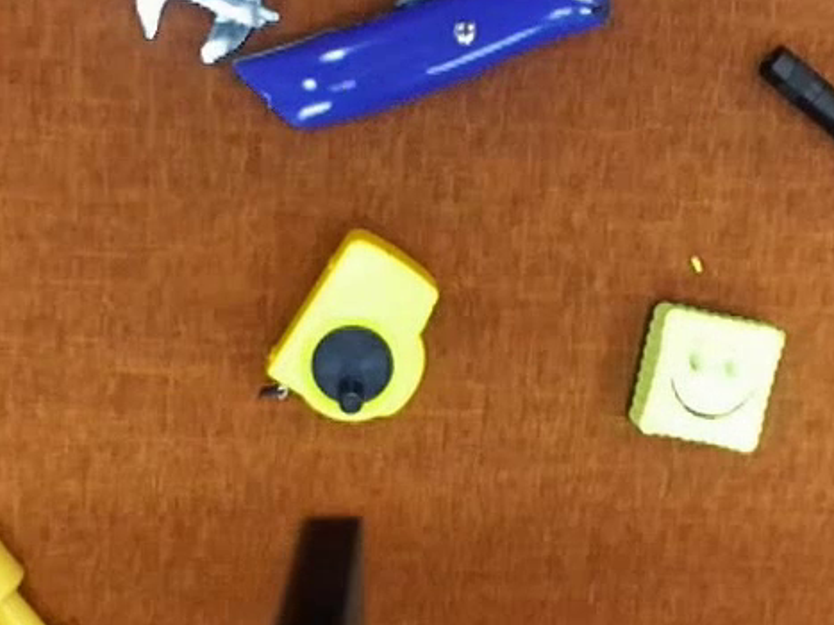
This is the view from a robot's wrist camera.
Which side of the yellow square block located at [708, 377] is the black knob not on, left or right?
right

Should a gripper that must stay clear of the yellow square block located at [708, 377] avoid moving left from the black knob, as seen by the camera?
no

